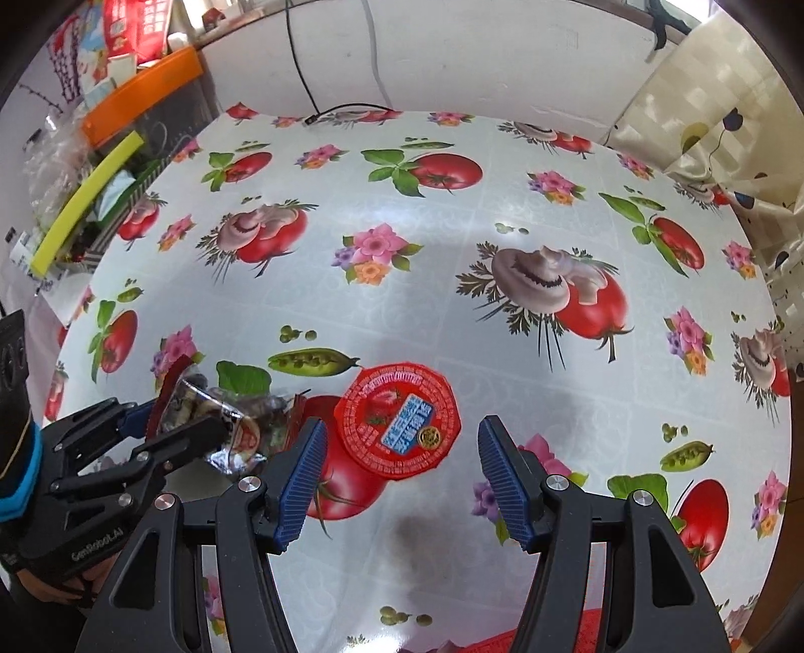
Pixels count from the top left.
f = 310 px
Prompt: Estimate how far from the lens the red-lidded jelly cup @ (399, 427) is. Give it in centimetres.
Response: 11.4 cm

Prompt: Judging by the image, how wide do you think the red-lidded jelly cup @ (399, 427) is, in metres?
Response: 0.046 m

